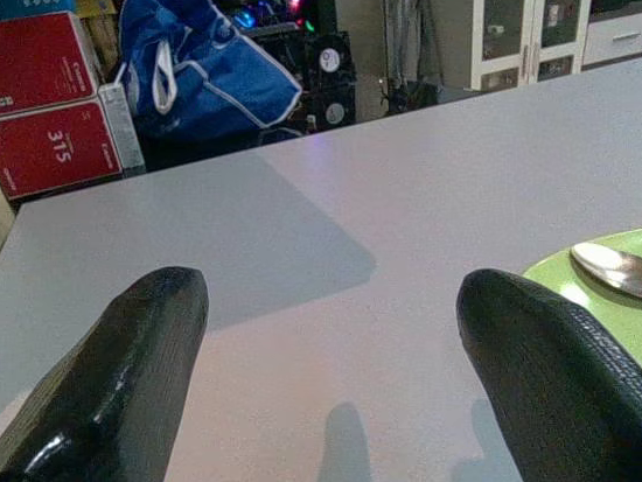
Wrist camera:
<question>how wide would u say the blue bag is
Report lengths in centimeters. Answer in a sentence.</question>
<answer>The width of the blue bag is 23.8 cm.</answer>
<question>Order the red box at pixel (23, 63) and the spoon by distance to the camera: which is closest? Answer in a sentence.</question>
<answer>In the comparison between the red box at pixel (23, 63) and the spoon, the closer to the camera is the spoon.</answer>
<question>What's the distance from my viewpoint to the blue bag (centimeters)? Answer in a sentence.</question>
<answer>From the viewpoint of this photo, the blue bag is 71.8 cm away.</answer>
